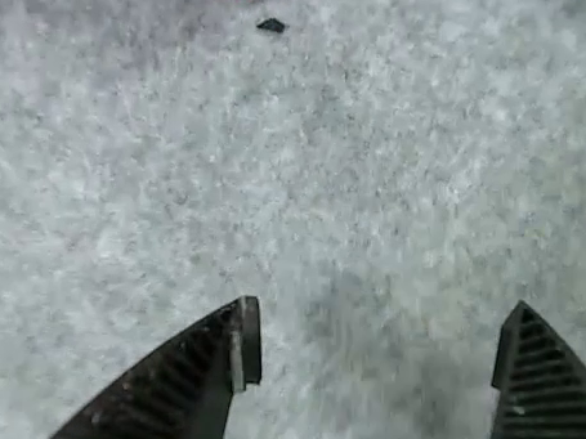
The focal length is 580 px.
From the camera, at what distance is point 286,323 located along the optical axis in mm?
193

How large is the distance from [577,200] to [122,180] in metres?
0.14

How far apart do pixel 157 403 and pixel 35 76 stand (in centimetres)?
13.4

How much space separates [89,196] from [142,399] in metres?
0.11

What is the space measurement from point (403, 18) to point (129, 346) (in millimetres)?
139

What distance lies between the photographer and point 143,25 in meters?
0.19

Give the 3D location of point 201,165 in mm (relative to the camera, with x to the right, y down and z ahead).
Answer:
(-30, -18, 189)

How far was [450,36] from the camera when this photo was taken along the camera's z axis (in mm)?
183

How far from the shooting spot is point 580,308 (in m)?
0.19

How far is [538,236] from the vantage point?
18.7cm

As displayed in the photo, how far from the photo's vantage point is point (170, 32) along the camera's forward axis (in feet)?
0.61

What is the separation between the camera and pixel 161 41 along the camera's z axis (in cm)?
18.6

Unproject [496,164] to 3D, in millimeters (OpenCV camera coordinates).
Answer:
(64, -17, 186)

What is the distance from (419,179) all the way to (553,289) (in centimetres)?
5.5

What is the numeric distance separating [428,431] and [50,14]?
183 mm

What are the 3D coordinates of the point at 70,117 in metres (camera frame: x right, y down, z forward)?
(-0.073, -0.033, 0.191)

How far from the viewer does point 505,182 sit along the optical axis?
0.19m

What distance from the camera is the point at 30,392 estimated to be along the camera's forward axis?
0.20 meters
